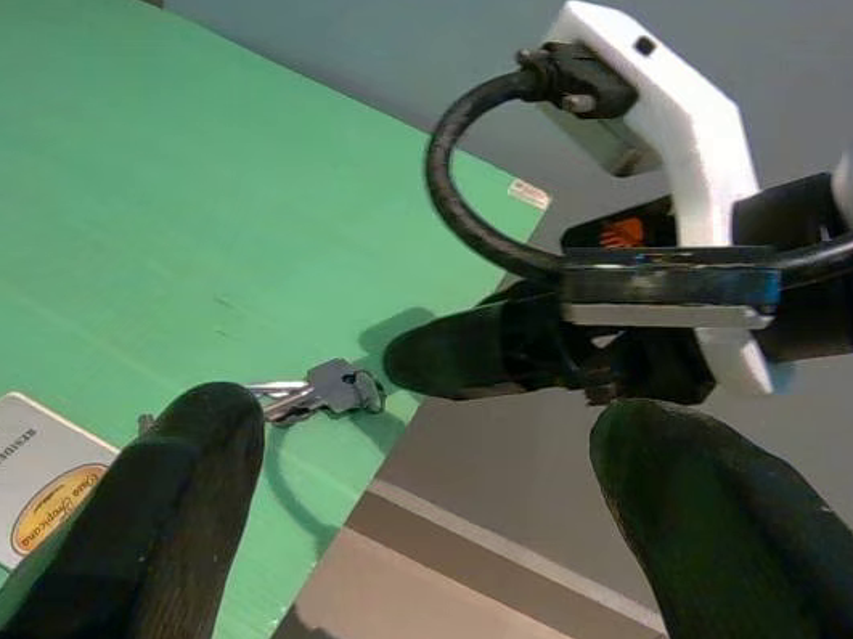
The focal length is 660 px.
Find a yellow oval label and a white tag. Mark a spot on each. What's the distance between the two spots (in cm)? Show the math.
Yellow oval label: at (52, 506), depth ~ 22.0 cm
White tag: at (16, 469), depth ~ 22.5 cm
Gap in the image plane ~ 1.9 cm
Depth gap = 22.5 - 22.0 = 0.5 cm
Straight-line distance = sqrt(gap in the image plane**2 + depth gap**2) = sqrt(1.9**2 + 0.5**2) = 2.0 cm
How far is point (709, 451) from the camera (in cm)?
7.8
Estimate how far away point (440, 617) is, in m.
0.832
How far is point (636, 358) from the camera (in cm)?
19.0
